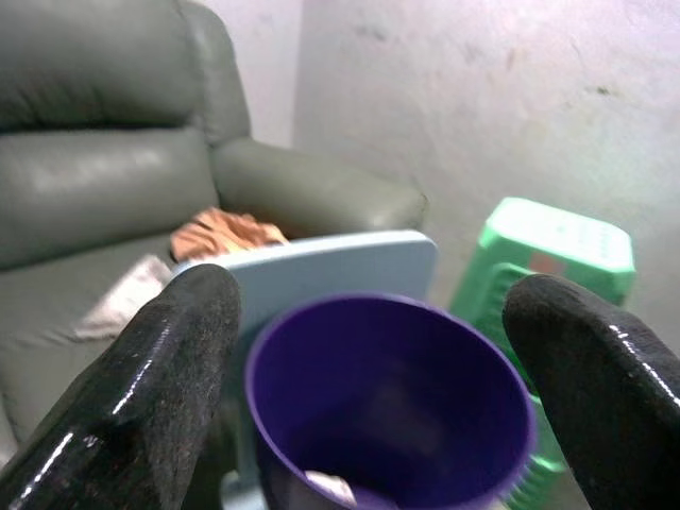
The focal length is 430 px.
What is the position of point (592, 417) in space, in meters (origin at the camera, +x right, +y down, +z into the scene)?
(0.041, 0.027, 0.071)

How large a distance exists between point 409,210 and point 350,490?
1.762 ft

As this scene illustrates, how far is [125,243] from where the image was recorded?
3.062ft

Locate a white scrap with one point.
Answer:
(328, 487)

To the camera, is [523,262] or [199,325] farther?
[523,262]

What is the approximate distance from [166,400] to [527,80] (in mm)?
1164

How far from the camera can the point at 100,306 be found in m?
0.750

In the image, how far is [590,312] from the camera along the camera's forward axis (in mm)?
76

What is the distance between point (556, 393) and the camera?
8.2 centimetres

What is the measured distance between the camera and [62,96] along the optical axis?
0.868 m

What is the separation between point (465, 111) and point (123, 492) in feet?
4.031

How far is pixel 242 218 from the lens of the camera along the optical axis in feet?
3.282

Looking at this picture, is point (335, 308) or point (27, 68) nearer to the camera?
point (335, 308)

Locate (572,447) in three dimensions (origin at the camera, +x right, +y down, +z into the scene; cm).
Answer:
(4.1, 3.5, 7.8)

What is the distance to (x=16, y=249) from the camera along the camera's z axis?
32.89 inches

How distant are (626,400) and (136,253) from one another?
962mm

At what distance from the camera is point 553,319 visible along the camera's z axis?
8.4 cm

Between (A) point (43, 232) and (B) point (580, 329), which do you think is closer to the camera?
(B) point (580, 329)
